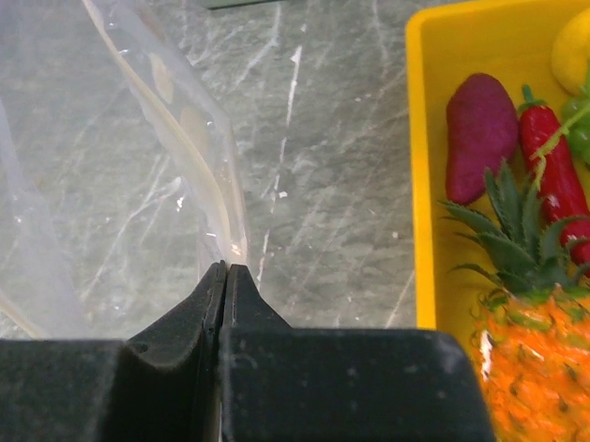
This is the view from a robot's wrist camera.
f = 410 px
Tell me the actual length of the food located at (480, 108).
(A) 100 mm
(B) 48 mm
Answer: (A) 100 mm
Between the orange pineapple located at (555, 335) and the yellow tray located at (489, 37), which is further from where the shot was taken?
(A) the orange pineapple
(B) the yellow tray
Answer: (B) the yellow tray
